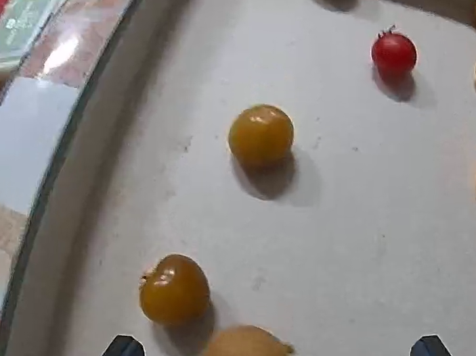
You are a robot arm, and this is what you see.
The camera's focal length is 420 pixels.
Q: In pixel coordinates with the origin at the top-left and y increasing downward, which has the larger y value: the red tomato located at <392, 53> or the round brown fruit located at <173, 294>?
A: The round brown fruit
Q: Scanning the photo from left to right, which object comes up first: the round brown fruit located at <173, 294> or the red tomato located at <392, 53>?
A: The round brown fruit
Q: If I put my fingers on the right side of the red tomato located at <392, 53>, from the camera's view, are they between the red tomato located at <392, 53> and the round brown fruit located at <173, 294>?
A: No
